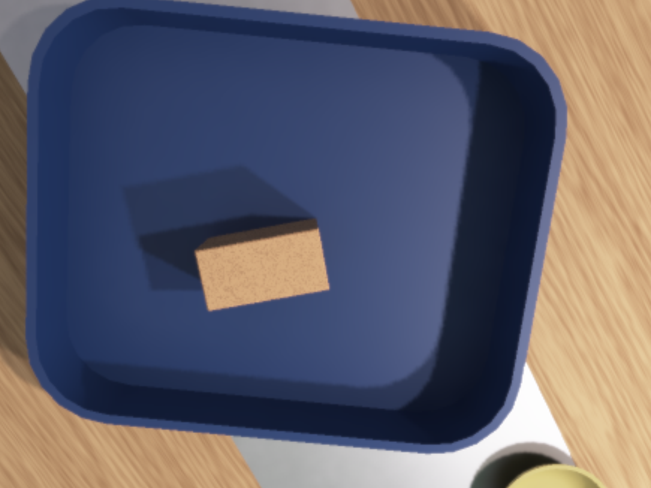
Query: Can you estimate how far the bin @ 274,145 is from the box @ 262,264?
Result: 8.7cm
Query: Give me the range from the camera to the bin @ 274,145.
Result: 40.7cm
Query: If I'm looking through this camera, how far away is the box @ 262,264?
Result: 36.2cm
